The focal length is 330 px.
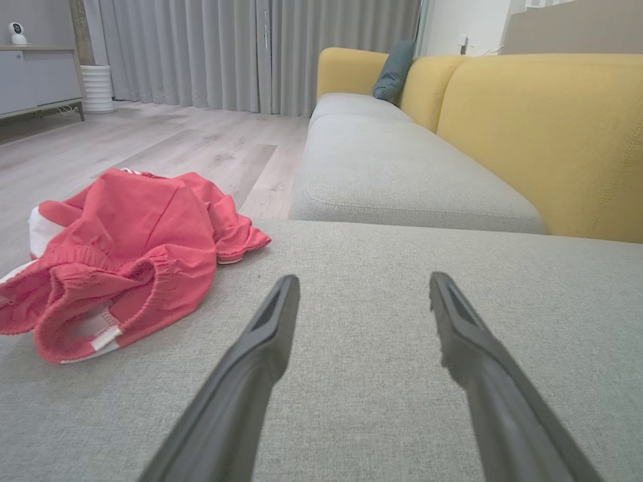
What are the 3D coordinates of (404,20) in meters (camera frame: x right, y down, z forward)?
(0.827, -2.219, 3.248)

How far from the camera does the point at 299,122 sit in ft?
11.061

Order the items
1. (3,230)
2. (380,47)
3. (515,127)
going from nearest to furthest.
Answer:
(515,127), (3,230), (380,47)

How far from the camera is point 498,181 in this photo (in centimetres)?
81.2

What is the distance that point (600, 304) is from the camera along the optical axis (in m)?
0.303

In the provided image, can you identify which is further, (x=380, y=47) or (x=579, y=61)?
(x=380, y=47)

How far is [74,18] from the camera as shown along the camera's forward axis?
9.110 feet

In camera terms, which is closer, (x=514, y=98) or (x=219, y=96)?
(x=514, y=98)

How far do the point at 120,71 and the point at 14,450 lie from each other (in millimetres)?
4220

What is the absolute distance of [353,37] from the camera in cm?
335.0

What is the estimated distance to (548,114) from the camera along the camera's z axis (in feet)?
2.457

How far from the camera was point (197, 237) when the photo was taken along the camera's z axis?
30.7 cm

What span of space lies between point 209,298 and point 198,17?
3.862 m

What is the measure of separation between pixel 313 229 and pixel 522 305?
270mm

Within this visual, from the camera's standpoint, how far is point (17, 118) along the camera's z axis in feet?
8.646

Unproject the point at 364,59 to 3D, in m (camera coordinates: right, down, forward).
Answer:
(0.333, -1.413, 2.568)

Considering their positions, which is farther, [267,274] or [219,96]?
[219,96]

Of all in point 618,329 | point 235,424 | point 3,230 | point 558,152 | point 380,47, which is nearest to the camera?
point 235,424

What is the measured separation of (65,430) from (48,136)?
104.57 inches

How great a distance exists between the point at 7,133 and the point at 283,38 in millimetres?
2388

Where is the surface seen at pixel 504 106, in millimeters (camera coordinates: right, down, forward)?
(568, -423, 964)

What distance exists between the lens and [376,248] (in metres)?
0.400

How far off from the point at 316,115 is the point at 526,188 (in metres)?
1.240
